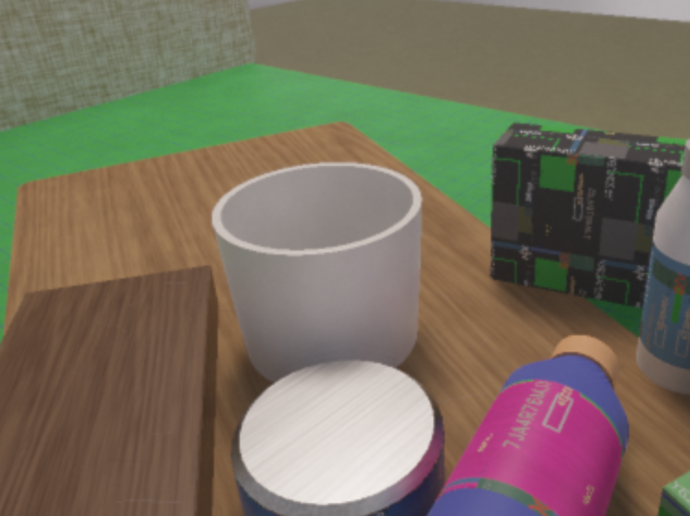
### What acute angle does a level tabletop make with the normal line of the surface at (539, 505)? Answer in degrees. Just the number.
67

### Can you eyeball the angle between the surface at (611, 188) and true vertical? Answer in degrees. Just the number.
0

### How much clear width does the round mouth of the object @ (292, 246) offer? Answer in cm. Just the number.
10

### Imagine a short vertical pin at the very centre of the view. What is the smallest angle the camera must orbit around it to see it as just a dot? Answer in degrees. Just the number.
60

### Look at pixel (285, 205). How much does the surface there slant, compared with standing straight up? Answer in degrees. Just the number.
3

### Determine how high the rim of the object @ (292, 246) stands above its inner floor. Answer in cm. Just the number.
8

